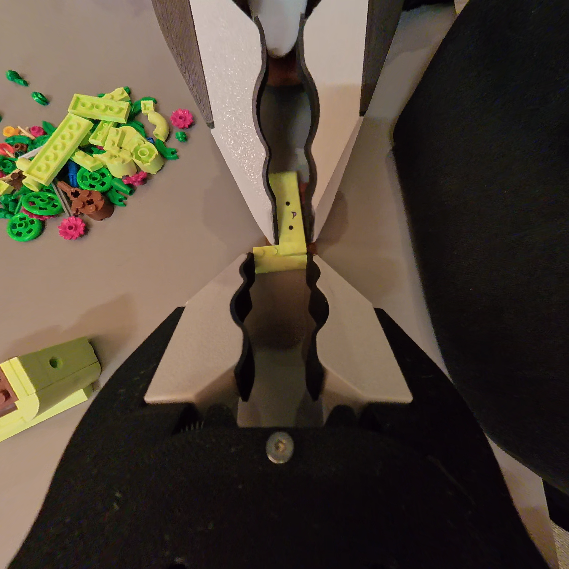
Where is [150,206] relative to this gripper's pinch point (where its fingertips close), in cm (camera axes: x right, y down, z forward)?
(-8.8, -3.7, 0.4)

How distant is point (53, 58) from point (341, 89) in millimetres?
222

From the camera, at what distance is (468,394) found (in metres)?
0.13

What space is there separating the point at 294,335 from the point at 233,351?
0.241 feet

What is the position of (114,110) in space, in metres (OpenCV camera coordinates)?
(-0.112, -0.115, 0.157)

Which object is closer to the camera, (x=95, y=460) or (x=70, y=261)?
(x=95, y=460)

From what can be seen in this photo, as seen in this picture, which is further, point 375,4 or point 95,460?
point 375,4

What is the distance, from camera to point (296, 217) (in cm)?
14.5

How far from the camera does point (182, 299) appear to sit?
0.15m

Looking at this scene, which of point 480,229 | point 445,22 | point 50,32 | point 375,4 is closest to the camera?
point 375,4

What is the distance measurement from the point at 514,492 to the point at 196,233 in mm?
239

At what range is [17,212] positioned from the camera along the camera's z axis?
0.485 feet

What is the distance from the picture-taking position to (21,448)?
0.13 m

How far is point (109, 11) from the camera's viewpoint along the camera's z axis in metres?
0.18

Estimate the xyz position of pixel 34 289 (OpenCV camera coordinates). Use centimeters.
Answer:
(-14.9, 0.3, 14.3)

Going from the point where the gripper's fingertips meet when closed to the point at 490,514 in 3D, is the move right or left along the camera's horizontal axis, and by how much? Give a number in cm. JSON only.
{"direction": "right", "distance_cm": 3.8}

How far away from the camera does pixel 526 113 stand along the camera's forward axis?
0.364 ft

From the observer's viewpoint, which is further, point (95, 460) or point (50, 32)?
point (50, 32)

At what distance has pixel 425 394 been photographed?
0.06 meters

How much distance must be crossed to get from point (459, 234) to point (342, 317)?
9.4 cm

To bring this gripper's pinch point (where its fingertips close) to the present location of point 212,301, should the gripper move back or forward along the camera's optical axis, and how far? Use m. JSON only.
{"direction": "back", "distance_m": 0.055}

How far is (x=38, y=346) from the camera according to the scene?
137 mm

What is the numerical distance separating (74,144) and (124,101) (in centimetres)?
4.4

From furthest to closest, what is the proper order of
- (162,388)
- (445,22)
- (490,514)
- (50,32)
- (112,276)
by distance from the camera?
1. (445,22)
2. (50,32)
3. (112,276)
4. (162,388)
5. (490,514)

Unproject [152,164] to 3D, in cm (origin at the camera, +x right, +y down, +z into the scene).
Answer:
(-8.5, -7.7, 15.3)

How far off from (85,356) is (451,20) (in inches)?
14.40

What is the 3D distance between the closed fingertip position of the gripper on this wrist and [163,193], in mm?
93
